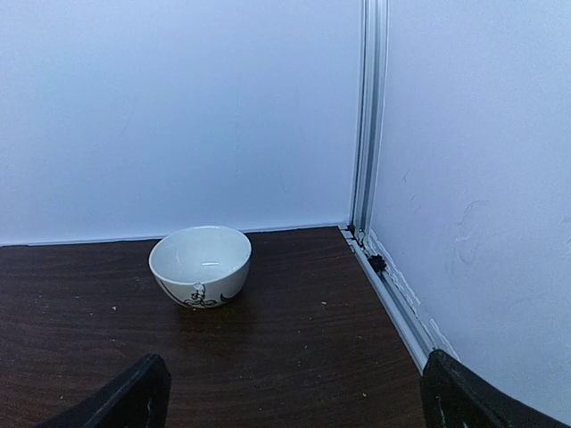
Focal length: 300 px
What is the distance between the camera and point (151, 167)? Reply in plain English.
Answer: Judging by eye, point (151, 167) is 0.444 metres from the camera.
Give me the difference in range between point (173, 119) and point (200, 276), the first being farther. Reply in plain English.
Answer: Along the optical axis, point (173, 119) is offset behind point (200, 276) by 0.060 metres.
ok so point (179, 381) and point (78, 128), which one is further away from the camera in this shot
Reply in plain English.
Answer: Comparing point (78, 128) and point (179, 381), the more distant object is point (78, 128).
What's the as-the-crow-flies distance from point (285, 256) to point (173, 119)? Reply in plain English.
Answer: Going straight from point (285, 256) to point (173, 119) covers 0.264 metres.
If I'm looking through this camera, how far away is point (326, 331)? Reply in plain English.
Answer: The distance between the lens and point (326, 331) is 0.307 metres.
